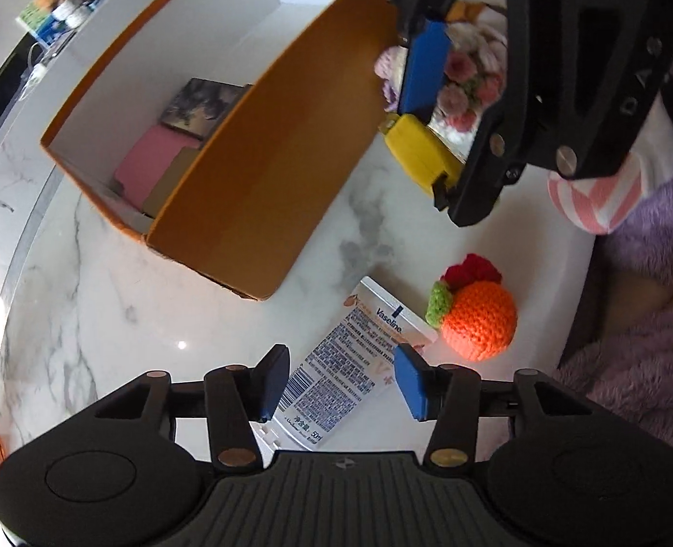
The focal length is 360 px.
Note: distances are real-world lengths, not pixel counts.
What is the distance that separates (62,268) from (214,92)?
236mm

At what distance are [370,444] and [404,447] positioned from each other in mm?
18

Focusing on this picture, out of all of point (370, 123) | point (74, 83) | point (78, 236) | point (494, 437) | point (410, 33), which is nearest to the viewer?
point (410, 33)

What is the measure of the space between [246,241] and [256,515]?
145 millimetres

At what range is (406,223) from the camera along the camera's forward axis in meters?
0.203

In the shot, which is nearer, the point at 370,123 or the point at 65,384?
the point at 370,123

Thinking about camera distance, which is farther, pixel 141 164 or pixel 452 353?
pixel 141 164

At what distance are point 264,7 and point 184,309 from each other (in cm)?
32.6

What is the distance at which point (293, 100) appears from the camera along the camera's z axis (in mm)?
156

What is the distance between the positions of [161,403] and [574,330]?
0.214 metres

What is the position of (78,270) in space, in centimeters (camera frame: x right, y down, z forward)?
(-24.9, -0.1, 28.3)

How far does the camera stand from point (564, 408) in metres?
0.074

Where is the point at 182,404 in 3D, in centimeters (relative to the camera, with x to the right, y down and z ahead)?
(-4.4, 3.8, 9.2)

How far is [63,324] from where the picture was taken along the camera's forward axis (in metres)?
0.273

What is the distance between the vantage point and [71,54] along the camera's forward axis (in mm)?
974

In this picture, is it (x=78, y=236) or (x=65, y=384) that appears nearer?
(x=65, y=384)

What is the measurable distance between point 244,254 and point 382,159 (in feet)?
0.350

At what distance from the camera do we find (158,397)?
0.266ft

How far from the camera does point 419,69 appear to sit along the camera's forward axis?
119mm

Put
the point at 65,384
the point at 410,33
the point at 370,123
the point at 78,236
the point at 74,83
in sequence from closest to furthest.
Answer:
1. the point at 410,33
2. the point at 370,123
3. the point at 65,384
4. the point at 78,236
5. the point at 74,83

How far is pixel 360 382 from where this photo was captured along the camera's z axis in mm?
186

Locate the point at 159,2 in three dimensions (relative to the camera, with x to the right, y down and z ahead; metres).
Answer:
(-0.162, -0.244, 0.227)

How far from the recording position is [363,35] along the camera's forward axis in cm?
16.7
